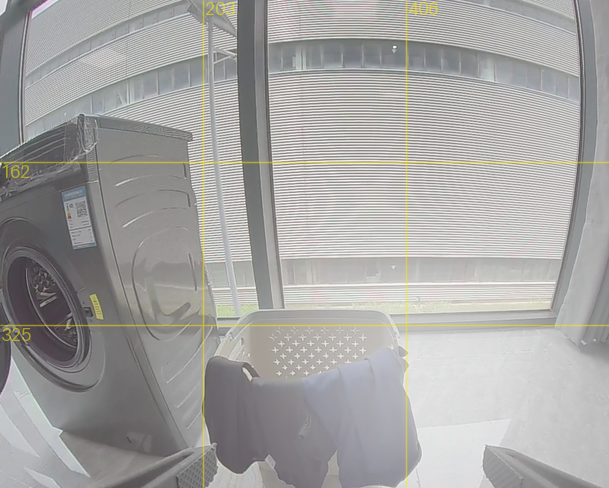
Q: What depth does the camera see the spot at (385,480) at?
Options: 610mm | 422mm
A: 422mm
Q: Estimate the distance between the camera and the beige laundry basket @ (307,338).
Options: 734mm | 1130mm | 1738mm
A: 734mm
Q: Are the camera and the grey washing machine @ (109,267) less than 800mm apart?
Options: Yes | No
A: Yes
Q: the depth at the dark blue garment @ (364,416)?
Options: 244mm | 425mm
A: 425mm
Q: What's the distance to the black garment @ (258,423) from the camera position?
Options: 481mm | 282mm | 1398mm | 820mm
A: 481mm
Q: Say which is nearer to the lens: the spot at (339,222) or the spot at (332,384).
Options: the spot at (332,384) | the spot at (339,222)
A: the spot at (332,384)
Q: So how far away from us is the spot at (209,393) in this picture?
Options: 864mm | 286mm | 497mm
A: 497mm
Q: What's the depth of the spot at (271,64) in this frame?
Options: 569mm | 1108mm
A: 1108mm
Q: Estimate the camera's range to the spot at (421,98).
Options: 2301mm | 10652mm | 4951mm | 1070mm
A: 1070mm
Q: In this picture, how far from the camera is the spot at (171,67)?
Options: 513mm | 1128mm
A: 1128mm
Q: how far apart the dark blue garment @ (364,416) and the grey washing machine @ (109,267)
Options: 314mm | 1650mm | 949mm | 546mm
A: 546mm
